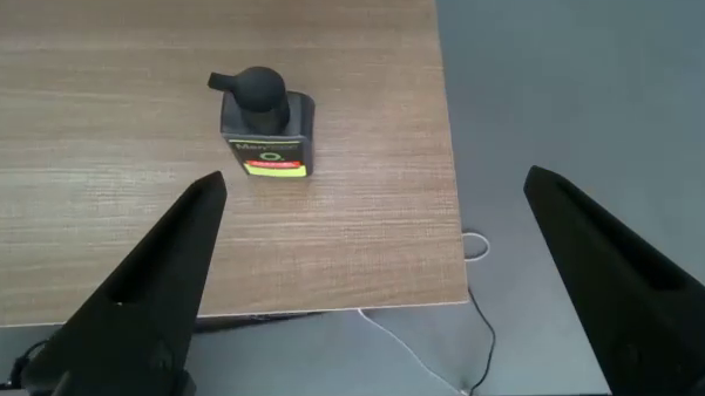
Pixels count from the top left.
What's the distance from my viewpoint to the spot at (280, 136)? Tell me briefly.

The camera is 268mm from the spot at (280, 136).

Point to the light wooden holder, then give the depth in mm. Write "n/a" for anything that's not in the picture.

n/a

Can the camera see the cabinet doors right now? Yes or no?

no

